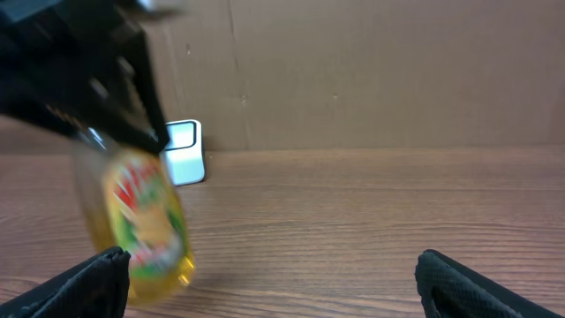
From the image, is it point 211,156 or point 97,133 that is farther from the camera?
point 211,156

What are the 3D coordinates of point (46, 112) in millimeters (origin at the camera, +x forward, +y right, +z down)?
(170, -140, -27)

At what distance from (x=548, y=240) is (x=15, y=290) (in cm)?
63.5

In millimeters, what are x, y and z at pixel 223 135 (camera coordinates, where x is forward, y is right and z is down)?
(657, -129, -50)

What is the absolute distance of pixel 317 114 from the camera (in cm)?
60.2

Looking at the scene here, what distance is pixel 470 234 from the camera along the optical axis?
1.175ft

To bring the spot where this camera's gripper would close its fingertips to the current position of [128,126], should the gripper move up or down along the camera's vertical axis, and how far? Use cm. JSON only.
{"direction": "up", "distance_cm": 5.3}

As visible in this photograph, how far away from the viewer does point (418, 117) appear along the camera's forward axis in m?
0.574

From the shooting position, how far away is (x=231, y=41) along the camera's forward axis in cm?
56.4

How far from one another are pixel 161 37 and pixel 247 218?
16.42 inches

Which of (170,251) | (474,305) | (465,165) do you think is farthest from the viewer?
(465,165)

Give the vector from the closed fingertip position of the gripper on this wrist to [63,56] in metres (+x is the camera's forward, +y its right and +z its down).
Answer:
(0.030, -0.095, -0.079)

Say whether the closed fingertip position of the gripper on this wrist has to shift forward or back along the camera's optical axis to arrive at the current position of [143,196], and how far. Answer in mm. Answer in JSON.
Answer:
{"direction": "forward", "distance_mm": 89}

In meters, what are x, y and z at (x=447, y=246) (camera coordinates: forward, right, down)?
(0.344, 0.203, 0.107)

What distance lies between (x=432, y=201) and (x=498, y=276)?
0.139 metres

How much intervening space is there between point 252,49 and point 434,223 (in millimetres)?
439

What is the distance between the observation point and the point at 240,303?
0.972 feet

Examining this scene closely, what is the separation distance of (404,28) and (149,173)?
0.510 meters

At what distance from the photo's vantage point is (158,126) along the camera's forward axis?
186 mm

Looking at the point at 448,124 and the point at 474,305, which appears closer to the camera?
the point at 474,305

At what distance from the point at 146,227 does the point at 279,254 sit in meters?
0.204

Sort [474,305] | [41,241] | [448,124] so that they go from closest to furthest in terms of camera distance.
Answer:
[474,305]
[41,241]
[448,124]

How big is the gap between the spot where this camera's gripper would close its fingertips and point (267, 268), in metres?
0.259

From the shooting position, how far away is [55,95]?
0.127m

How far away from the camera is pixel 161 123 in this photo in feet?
0.614

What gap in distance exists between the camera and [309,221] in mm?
407

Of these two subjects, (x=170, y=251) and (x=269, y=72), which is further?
(x=269, y=72)
